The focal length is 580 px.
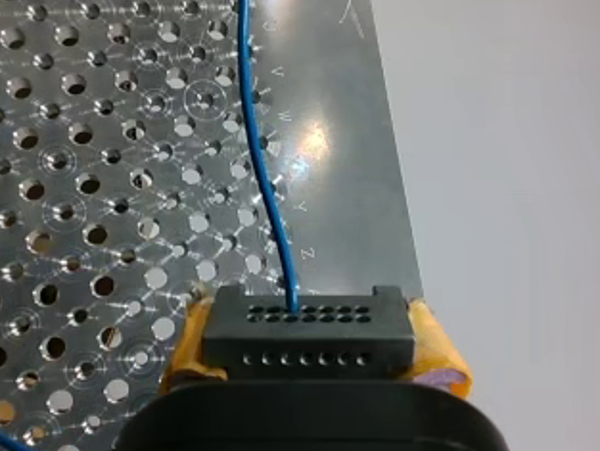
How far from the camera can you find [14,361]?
209mm

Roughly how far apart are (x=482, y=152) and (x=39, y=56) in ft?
0.65

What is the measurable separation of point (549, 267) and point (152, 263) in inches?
7.30

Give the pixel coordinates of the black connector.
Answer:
[309,331]

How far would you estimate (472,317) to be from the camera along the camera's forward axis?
26.2 cm

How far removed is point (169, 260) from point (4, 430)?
84 mm

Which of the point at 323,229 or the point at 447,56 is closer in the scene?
the point at 323,229

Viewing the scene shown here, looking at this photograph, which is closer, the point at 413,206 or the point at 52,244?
the point at 52,244

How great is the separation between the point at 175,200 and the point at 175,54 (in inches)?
2.41

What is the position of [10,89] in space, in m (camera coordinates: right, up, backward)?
(-0.112, 0.052, -0.225)

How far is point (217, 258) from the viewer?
23.3 cm

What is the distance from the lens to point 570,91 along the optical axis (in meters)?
0.30

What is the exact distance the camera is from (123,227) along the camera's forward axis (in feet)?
0.74

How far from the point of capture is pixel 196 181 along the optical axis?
0.24 metres

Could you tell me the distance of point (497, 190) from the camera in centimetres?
27.7

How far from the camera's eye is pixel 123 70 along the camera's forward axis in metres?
0.23

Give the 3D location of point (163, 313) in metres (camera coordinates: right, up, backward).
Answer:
(-0.053, -0.034, -0.225)
